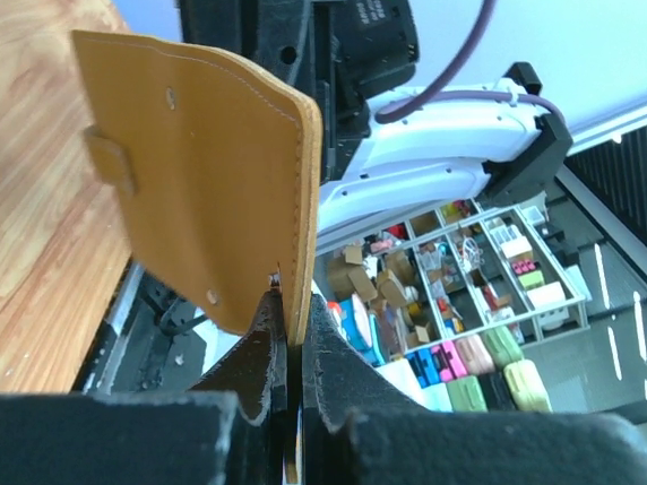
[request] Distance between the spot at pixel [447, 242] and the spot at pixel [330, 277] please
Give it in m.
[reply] About 1.69 meters
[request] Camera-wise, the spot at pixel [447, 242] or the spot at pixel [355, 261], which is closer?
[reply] The spot at pixel [355, 261]
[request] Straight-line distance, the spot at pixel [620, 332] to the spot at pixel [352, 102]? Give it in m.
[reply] About 4.91 meters
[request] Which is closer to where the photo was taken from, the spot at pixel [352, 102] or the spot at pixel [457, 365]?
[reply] The spot at pixel [352, 102]
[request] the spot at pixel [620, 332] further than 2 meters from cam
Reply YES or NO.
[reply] YES
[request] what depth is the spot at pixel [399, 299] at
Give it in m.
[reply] About 4.52 meters
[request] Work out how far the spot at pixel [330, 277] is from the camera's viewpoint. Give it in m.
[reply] About 4.02 meters
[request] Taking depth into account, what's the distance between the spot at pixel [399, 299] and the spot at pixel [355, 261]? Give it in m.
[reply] About 0.68 meters
